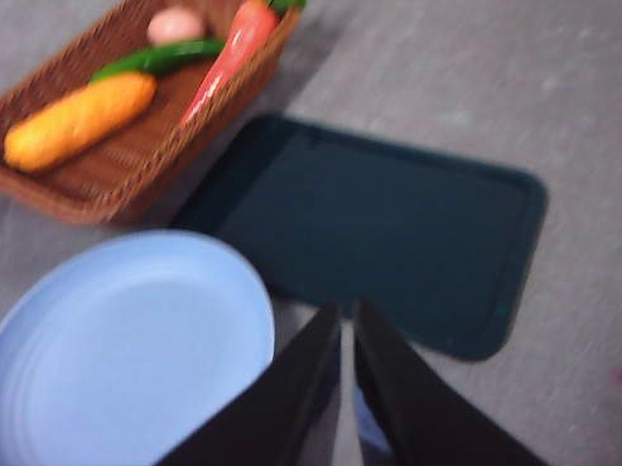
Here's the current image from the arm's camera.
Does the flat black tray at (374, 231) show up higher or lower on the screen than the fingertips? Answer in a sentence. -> The flat black tray at (374, 231) is higher in the picture.
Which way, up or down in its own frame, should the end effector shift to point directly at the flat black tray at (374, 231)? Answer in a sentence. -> To aim directly at the flat black tray at (374, 231), the end effector must shift, in its own frame, down.
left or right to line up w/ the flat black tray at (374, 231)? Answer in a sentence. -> Compared with the jaws, the flat black tray at (374, 231) is off to the right.
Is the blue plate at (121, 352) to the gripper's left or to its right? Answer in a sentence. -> To center on the blue plate at (121, 352), the arm must translate left.
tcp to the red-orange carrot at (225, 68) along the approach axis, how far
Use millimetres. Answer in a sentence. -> Counting only the direction the gripper points, the red-orange carrot at (225, 68) is ahead of the jaw tips by 399 mm.
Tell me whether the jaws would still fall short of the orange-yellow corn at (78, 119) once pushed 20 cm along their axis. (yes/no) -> yes
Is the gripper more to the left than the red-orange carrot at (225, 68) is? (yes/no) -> no
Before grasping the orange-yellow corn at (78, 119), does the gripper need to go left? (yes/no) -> yes
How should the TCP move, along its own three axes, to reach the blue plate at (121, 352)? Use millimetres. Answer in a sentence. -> The hand-frame displacement from the fingertips to the blue plate at (121, 352) is 153 mm to the left, 181 mm down and 219 mm forward.
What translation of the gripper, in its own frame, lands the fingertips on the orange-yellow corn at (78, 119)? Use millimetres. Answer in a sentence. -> The TCP reaches the orange-yellow corn at (78, 119) after a tool-frame translation of 232 mm to the left, 60 mm down and 381 mm forward.
